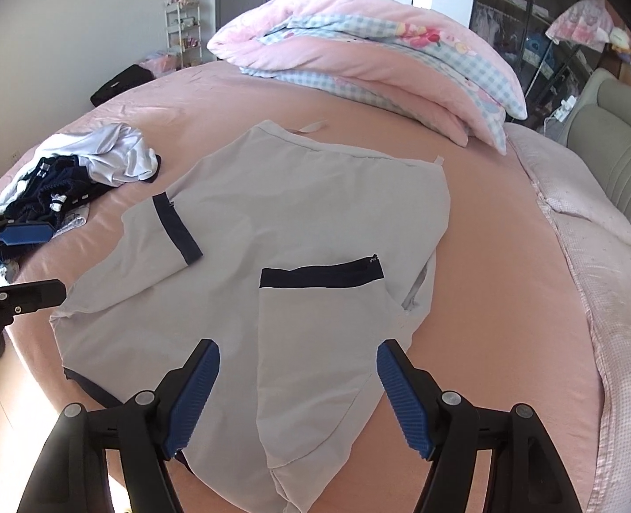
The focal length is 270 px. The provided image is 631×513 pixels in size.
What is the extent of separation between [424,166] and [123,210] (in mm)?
462

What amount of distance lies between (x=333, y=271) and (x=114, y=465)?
0.257 metres

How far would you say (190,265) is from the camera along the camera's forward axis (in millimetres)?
244

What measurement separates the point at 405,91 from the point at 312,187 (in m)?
0.479

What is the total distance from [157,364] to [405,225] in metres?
0.291

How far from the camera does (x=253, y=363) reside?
193mm

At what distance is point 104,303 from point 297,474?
230mm

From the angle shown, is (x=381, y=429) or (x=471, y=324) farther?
(x=471, y=324)

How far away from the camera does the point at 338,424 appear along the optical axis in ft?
0.519

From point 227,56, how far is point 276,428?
98.0 cm

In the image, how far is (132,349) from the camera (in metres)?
0.187

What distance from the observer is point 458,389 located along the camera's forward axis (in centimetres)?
20.0

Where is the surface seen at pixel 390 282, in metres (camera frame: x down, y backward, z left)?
(0.022, -0.237, -0.067)

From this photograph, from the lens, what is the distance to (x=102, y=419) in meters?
0.054

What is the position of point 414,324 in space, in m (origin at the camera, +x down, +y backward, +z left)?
(0.056, -0.214, -0.084)

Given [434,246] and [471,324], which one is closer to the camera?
[471,324]

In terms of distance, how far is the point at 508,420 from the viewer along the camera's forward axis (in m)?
0.061

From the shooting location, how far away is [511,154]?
66.3 centimetres

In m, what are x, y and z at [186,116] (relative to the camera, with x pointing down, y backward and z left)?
(-0.359, -0.569, 0.317)

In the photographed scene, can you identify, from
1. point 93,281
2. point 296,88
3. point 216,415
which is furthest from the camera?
point 296,88

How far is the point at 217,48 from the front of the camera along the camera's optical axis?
2.174ft

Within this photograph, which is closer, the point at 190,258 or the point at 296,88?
the point at 190,258

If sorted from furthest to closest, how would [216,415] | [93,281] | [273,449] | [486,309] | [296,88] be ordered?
[296,88]
[486,309]
[93,281]
[216,415]
[273,449]
